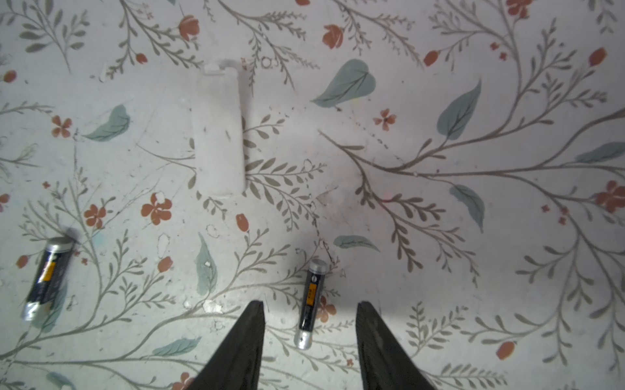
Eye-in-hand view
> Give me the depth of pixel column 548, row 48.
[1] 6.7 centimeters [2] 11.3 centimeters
2
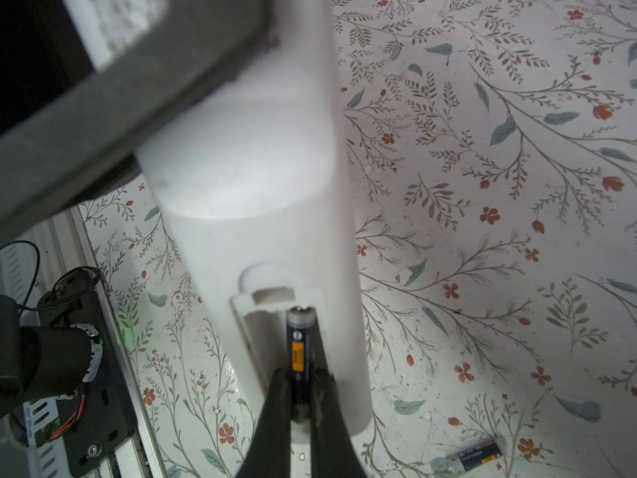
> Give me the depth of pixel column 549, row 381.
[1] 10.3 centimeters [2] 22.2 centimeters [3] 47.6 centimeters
2
